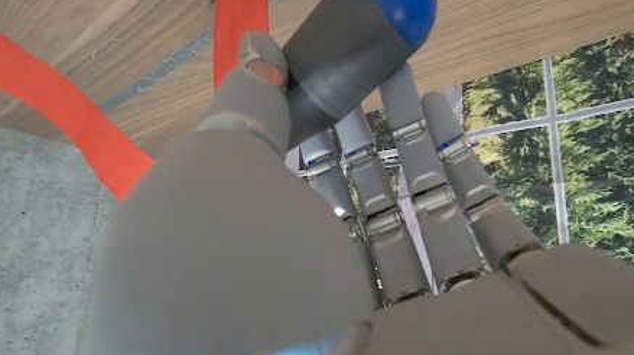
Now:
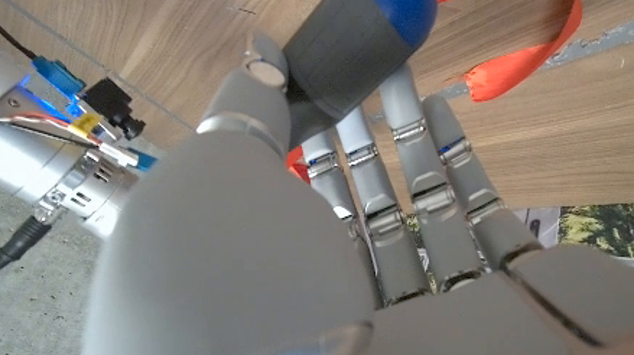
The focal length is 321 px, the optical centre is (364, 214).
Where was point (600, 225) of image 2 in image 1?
[498, 94]
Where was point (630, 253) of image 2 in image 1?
[526, 115]
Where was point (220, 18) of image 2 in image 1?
out of view
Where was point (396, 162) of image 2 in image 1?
hidden
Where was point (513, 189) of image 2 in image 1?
[414, 75]
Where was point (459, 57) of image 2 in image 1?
out of view
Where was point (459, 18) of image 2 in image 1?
out of view
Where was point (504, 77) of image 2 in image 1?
out of view
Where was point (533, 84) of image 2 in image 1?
out of view
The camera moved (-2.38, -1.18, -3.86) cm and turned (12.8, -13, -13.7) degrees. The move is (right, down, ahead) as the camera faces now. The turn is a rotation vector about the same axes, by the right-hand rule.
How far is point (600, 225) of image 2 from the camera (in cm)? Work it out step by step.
In image 1: (498, 94)
Lens distortion: small, but non-square pixels can throw off triangulation
Depth by eye ≈ 45.8 cm
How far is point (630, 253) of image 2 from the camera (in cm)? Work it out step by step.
In image 1: (526, 115)
Lens distortion: small, but non-square pixels can throw off triangulation
Depth by eye ≈ 42.1 cm
